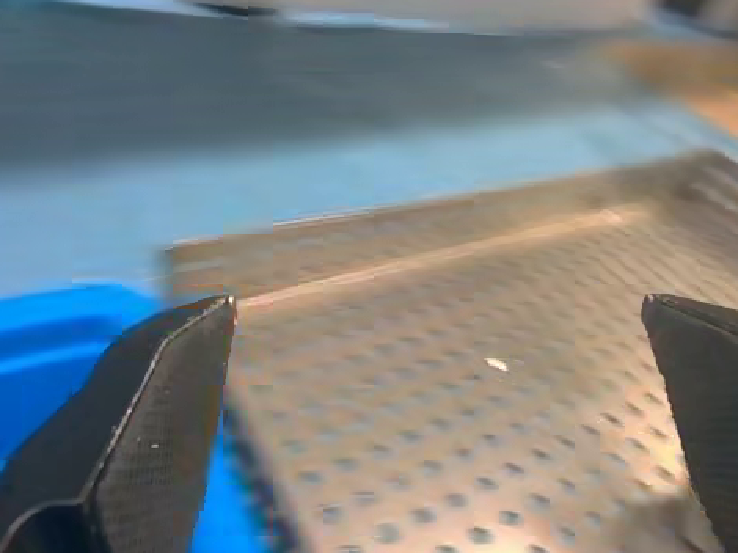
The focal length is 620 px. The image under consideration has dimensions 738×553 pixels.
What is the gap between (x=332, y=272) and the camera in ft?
0.948

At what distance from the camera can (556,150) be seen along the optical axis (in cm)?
46.9

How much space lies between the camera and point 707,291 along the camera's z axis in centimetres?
35.0

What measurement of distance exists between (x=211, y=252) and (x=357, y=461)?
0.326ft

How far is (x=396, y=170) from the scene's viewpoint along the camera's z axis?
0.396 metres

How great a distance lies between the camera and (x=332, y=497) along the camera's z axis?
0.212 metres

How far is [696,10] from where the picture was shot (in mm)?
926

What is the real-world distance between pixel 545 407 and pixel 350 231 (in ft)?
0.375

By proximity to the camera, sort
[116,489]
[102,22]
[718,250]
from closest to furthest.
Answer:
1. [116,489]
2. [718,250]
3. [102,22]

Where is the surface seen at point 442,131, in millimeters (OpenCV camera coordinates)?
(55, -107, 457)

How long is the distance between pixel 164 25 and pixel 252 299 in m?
0.347

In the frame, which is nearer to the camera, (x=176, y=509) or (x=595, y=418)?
(x=176, y=509)

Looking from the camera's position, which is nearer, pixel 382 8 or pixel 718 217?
pixel 718 217

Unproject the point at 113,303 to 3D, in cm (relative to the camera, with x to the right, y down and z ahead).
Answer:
(-7.4, 0.8, 18.2)

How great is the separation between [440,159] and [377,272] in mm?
146

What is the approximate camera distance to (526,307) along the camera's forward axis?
0.310 m

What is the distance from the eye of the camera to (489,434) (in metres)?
0.245

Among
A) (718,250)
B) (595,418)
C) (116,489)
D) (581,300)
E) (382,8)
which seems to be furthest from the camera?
(382,8)

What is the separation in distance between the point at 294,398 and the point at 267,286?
56 mm

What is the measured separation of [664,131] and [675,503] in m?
0.419

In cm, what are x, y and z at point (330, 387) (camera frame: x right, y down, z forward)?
(-1.5, 4.4, 24.8)

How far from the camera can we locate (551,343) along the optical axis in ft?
0.961

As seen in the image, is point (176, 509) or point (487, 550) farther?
point (487, 550)
